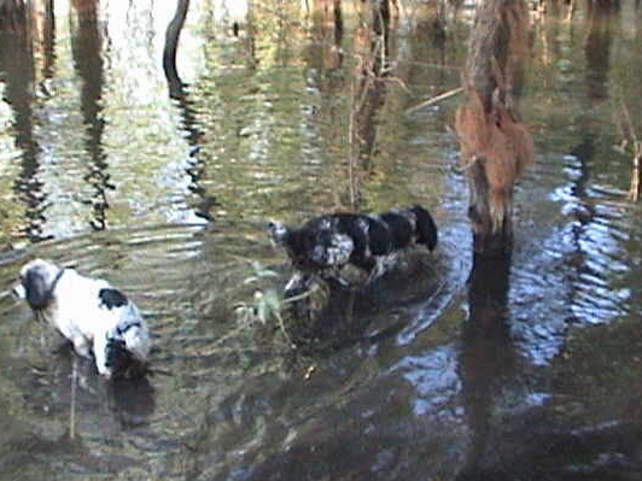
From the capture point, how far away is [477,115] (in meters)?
6.86

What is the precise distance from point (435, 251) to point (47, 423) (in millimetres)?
3567

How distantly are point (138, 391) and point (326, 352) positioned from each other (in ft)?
4.07

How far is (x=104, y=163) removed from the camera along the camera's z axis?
1059 cm

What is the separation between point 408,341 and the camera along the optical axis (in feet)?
20.1

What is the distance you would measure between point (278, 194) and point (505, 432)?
461 centimetres

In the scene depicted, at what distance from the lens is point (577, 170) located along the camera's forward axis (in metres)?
9.88

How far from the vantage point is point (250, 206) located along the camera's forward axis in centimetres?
885

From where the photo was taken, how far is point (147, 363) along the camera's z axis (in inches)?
221

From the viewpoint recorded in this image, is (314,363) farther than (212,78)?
No

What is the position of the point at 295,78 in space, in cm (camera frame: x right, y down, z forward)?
(-42, -265, 1545)

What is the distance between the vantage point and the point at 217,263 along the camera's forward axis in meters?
7.41

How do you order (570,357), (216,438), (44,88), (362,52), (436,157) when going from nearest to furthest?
(216,438), (570,357), (362,52), (436,157), (44,88)

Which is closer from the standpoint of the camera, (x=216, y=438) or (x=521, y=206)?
(x=216, y=438)

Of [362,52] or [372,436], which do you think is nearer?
[372,436]

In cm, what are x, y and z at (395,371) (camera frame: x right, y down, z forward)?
(45, 79, 572)

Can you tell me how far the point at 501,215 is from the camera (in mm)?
7321

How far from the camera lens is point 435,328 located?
250 inches

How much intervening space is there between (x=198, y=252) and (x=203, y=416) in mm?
2620

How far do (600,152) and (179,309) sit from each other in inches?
233

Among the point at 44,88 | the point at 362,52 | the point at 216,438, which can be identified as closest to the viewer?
the point at 216,438

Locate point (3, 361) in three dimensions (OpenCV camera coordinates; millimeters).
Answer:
(-1983, 753, 5867)

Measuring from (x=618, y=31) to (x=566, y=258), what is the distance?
14.7 metres
